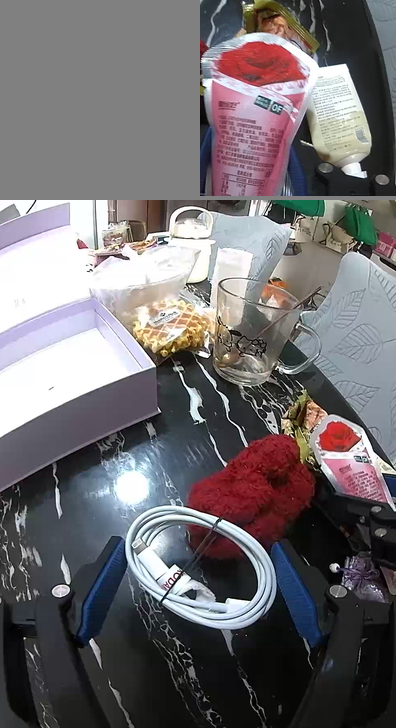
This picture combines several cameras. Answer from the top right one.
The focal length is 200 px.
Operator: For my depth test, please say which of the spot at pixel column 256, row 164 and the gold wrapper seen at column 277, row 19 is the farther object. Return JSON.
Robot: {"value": "gold wrapper seen at column 277, row 19"}
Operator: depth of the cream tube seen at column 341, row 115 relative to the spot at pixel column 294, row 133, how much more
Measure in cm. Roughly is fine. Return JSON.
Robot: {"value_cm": 5}
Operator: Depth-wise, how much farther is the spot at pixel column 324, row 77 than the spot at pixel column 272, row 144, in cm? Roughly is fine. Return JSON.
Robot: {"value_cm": 7}
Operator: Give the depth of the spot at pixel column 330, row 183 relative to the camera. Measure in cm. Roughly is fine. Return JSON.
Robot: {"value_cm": 8}
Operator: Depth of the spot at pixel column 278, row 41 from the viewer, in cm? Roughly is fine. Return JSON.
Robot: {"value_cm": 12}
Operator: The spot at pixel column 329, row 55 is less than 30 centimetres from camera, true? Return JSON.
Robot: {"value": true}
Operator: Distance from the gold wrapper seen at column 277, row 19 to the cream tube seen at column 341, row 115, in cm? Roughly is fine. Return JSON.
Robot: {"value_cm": 9}
